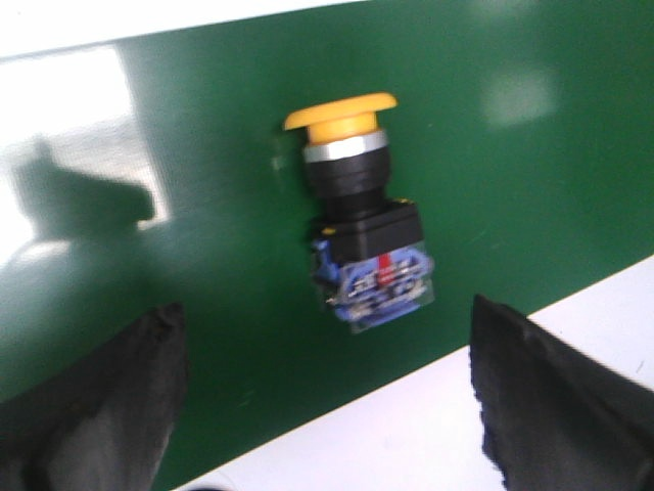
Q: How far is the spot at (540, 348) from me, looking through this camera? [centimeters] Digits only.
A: 9.0
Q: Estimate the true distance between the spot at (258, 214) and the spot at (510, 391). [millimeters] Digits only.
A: 103
